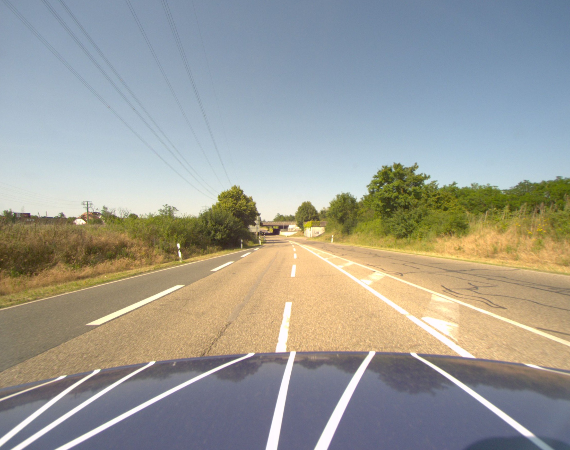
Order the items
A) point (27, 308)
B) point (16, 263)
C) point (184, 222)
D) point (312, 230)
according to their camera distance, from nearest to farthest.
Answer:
point (27, 308), point (16, 263), point (184, 222), point (312, 230)

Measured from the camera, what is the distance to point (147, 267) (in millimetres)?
13212

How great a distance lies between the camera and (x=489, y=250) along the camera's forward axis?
40.2ft

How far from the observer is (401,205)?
22313mm

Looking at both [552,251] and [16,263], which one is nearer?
[16,263]

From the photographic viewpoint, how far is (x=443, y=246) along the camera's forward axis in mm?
15491

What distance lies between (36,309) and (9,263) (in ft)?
16.4

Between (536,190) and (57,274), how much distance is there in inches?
2160

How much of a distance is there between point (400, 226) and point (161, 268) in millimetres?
19842

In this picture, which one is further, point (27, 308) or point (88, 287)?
point (88, 287)

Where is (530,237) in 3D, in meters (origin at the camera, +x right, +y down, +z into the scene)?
(12.26, 0.63, 11.21)

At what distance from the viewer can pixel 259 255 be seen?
17.6m

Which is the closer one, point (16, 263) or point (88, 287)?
point (88, 287)

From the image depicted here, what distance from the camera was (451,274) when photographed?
26.6 ft

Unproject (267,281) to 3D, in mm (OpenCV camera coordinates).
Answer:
(-608, 1967, 7995)

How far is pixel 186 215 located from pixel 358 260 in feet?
58.5

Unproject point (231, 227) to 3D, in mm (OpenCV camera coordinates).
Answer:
(-5408, 332, 23879)

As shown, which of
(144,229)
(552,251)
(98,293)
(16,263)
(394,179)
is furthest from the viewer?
(394,179)

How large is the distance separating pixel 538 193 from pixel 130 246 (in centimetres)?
5148

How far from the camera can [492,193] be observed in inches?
1675

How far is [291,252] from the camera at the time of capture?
740 inches

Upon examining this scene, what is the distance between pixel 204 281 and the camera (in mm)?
8558

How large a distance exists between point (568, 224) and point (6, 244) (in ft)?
77.8
